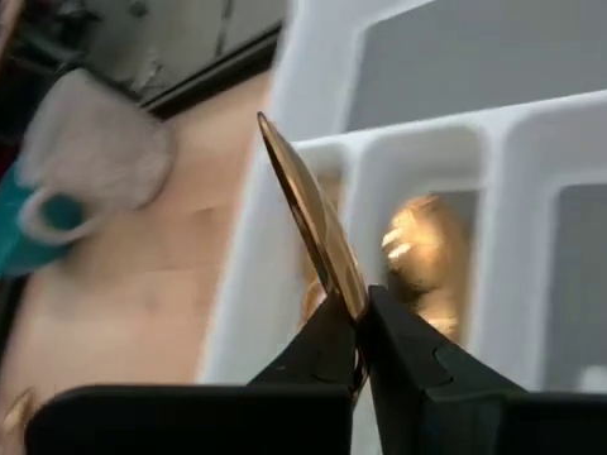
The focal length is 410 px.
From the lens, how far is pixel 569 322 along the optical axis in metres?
0.144

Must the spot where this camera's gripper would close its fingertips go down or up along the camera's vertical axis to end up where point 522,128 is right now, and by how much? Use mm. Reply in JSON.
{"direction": "up", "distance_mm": 53}

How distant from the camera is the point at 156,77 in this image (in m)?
2.605

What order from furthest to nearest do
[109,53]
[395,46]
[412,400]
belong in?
[109,53]
[395,46]
[412,400]

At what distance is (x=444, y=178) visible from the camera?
17.2 cm

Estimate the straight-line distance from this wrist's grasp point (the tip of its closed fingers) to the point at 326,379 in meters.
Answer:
0.052

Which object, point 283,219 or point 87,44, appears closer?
point 283,219

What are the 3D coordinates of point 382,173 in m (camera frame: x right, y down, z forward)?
(0.035, -0.024, 0.181)

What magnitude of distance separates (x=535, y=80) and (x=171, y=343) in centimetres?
28.5

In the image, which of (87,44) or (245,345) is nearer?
(245,345)

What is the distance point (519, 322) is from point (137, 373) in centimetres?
28.8

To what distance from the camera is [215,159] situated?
1.127 feet

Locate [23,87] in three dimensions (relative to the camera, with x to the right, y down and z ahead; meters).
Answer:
(-1.718, -0.858, 2.560)

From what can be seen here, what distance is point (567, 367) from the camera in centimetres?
14.0

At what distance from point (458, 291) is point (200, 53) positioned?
2.454 m

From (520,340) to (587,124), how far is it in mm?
80

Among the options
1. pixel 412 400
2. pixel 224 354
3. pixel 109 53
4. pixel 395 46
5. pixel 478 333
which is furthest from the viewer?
pixel 109 53

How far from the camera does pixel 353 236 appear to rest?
7.09 inches

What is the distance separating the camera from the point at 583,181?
15.3 cm

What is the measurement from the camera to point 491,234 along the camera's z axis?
5.59 inches

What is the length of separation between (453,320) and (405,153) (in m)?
0.071

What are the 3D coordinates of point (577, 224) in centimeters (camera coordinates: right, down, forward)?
(10.5, -0.1, 15.2)

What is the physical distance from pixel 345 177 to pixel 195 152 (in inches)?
8.37

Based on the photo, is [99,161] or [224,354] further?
[99,161]

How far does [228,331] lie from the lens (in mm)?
203

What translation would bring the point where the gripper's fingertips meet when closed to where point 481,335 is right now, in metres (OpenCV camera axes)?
(0.047, 0.019, 0.031)

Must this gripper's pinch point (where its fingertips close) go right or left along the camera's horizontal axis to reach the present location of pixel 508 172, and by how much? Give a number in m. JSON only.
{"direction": "right", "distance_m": 0.060}
